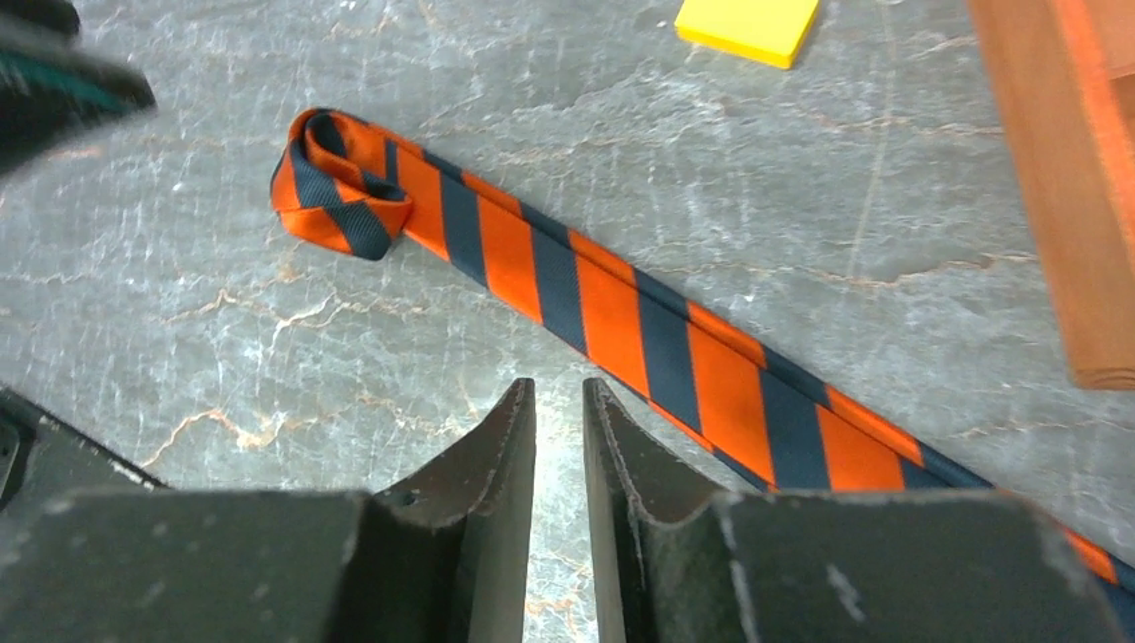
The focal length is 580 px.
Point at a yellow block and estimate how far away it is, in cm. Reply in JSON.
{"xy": [750, 27], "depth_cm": 23.0}
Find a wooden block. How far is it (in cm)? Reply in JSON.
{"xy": [1058, 43], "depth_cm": 16.7}
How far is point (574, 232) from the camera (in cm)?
25.3
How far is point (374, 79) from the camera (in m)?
0.304
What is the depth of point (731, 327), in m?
0.227
